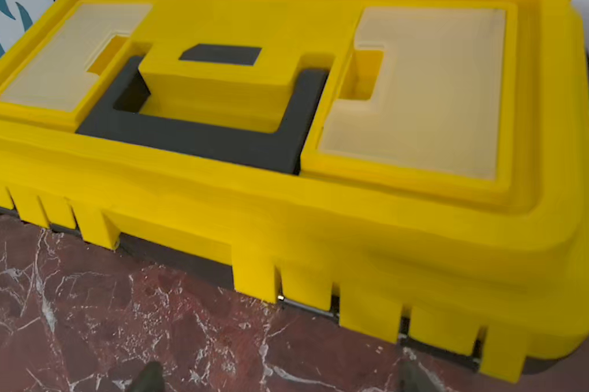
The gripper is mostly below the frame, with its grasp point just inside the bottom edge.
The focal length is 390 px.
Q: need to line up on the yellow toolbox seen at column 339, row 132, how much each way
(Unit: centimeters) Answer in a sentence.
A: Lining the jaws up with the yellow toolbox seen at column 339, row 132 requires a translation of 2.5 cm right and 2.2 cm up.
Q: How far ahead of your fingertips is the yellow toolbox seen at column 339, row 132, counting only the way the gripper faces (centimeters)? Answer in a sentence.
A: Along the gripper's pointing direction, the yellow toolbox seen at column 339, row 132 lies ahead of the fingertips by 9.3 cm.
